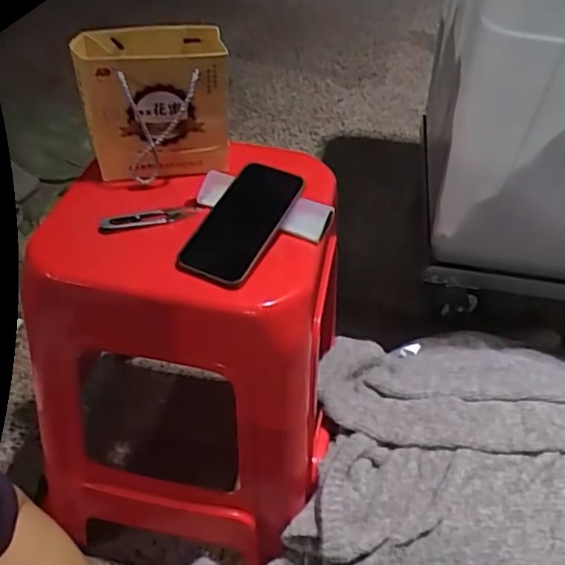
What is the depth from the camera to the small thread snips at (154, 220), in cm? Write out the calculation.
Edges: (98, 227), (198, 211)
Actual span parallel to the image plane ≈ 11.0 cm
Span in the image = sqrt((198 - 98)^2 + (227 - 211)^2) = 101 px
Focal length ≈ 590 px
Distance = focal length * actual span / span in the image = 590 * 11.0 / 101 = 64.3 cm
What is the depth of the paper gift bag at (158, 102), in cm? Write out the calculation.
Edges: (77, 82), (229, 82)
Actual span parallel to the image plane ≈ 17.2 cm
Span in the image = 229 - 77 = 152 px
Distance = focal length * actual span / span in the image = 590 * 17.2 / 152 = 66.8 cm
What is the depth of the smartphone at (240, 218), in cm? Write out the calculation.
Edges: (279, 169), (203, 278)
Actual span parallel to the image plane ≈ 13.9 cm
Span in the image = sqrt((279 - 203)^2 + (278 - 169)^2) = 133 px
Distance = focal length * actual span / span in the image = 590 * 13.9 / 133 = 61.7 cm
